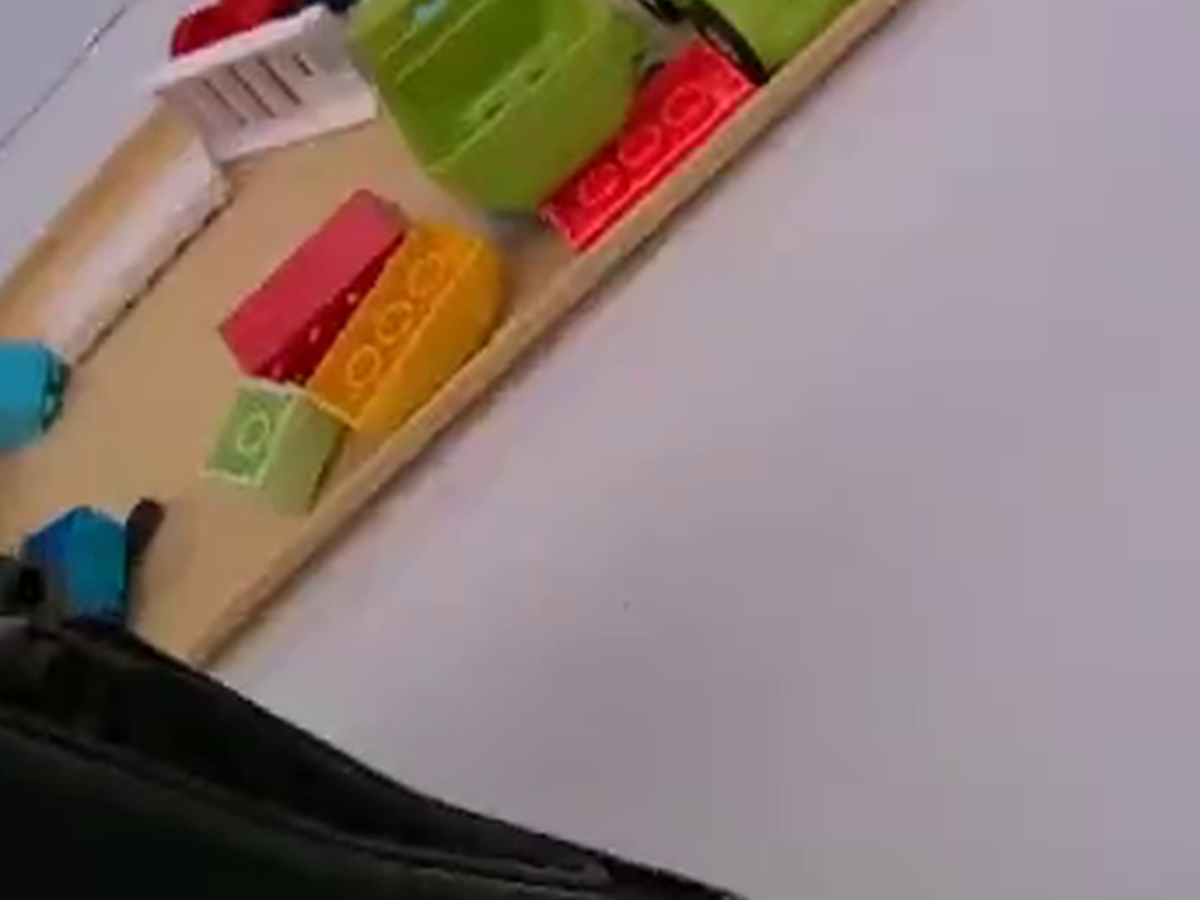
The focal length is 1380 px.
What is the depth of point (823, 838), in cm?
28.4
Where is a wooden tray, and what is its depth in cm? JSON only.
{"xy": [145, 404], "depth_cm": 50.2}
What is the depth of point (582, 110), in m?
0.368
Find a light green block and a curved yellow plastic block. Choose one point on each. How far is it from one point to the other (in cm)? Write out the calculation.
Light green block: pixel (278, 439), depth ≈ 40.3 cm
Curved yellow plastic block: pixel (425, 316), depth ≈ 39.4 cm
Gap in the image plane ≈ 5.6 cm
Depth gap = 40.3 - 39.4 = 0.9 cm
Total distance = √(gap in the image plane² + depth gap²) = √(5.6² + 0.9²) = 5.7 cm
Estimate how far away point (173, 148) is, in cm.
56.7
